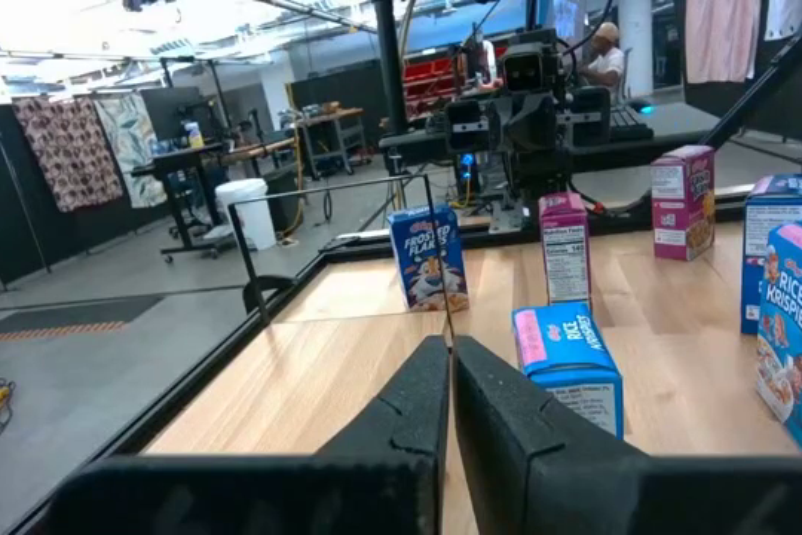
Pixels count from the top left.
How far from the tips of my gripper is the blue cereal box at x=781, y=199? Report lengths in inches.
15.1 in
